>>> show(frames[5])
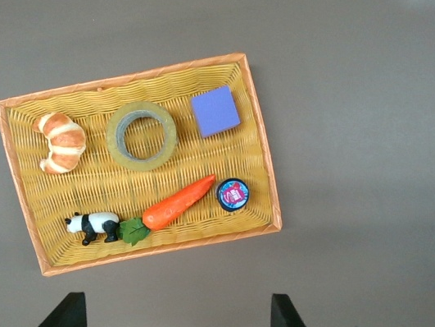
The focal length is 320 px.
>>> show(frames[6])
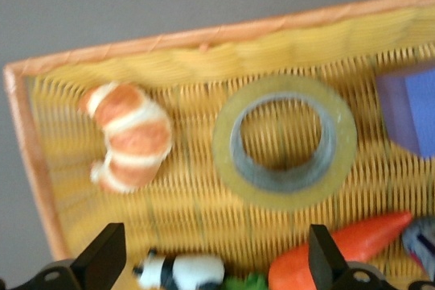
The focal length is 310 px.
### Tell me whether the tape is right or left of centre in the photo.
right

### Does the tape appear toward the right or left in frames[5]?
left

